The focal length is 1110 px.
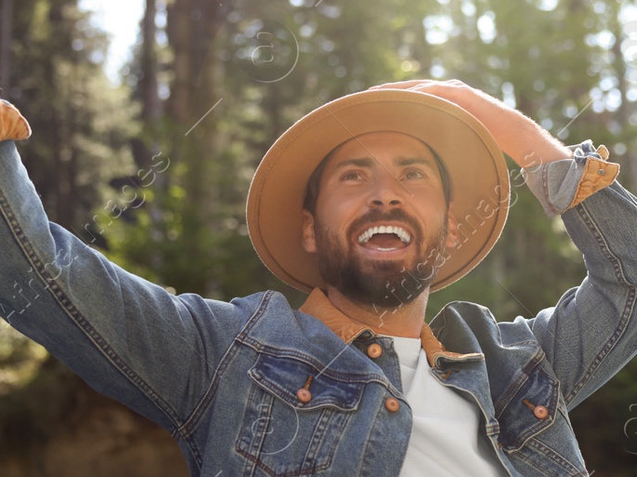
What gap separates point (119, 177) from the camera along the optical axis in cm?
2283

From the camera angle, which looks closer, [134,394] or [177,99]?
[134,394]

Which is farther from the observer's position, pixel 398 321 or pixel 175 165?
pixel 175 165

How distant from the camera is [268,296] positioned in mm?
2740

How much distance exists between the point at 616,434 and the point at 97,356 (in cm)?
1120

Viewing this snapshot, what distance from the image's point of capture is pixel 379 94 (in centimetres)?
297

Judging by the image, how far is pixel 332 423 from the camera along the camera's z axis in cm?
247

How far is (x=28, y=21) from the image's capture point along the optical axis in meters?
27.3

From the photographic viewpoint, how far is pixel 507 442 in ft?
8.93

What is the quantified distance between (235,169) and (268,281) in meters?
1.26

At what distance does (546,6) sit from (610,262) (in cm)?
1144

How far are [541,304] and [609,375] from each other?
359 inches

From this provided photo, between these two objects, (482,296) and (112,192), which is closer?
(482,296)

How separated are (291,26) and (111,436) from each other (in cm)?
489

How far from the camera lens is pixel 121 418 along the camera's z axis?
11.8 metres

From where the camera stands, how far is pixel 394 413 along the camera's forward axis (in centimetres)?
250

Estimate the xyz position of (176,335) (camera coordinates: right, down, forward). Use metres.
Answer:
(-0.31, 0.21, 2.52)

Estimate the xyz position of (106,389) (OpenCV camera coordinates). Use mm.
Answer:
(-456, 328, 2486)

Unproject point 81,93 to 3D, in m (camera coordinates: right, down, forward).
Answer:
(-6.39, -3.96, 31.26)

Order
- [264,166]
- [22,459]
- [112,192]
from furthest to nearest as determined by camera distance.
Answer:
[112,192], [22,459], [264,166]

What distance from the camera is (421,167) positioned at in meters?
3.05

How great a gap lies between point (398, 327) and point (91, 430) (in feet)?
30.3

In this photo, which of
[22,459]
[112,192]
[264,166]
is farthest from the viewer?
[112,192]
